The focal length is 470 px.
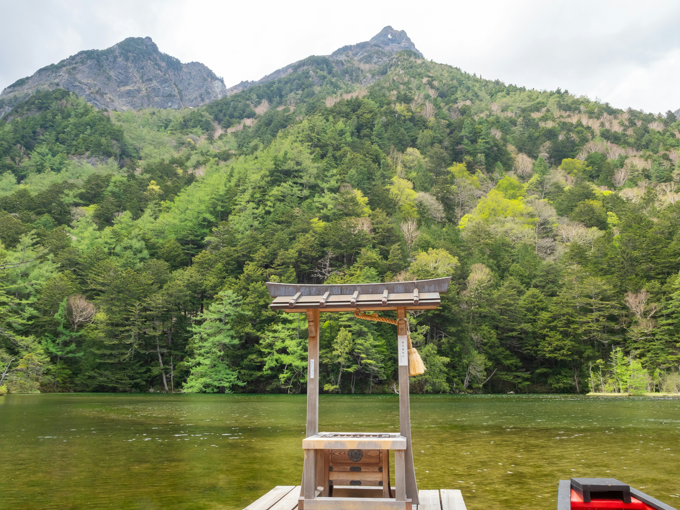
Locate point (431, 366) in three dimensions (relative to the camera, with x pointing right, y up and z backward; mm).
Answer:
(7385, -8936, -37859)

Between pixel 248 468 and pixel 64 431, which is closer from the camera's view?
pixel 248 468

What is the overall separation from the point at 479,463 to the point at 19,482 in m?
8.54

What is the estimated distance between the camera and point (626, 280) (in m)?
41.1

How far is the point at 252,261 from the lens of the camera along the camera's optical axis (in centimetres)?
4661

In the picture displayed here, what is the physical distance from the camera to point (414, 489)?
5.88 metres

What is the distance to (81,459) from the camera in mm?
10192

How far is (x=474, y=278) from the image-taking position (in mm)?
43960

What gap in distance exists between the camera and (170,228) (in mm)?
56005

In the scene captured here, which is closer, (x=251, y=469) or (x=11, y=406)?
(x=251, y=469)

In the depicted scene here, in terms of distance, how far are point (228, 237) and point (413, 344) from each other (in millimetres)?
22855

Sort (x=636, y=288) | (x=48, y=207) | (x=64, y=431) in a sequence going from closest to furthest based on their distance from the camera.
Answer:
(x=64, y=431) → (x=636, y=288) → (x=48, y=207)

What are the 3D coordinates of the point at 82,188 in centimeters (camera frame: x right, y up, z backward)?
(-3637, 942, -6708)

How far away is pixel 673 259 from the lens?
39987mm

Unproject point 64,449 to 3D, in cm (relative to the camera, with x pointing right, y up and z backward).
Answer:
(-666, -469, -1150)

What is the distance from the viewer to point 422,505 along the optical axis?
233 inches

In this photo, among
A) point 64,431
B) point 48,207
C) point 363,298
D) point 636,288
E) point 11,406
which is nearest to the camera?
point 363,298

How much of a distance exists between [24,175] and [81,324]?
154 ft

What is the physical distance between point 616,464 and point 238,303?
34753mm

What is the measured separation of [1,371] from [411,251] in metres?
36.7

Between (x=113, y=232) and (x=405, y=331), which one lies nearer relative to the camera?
(x=405, y=331)

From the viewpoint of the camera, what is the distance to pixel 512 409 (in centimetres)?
2295

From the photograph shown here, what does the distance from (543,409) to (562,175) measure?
59653 millimetres
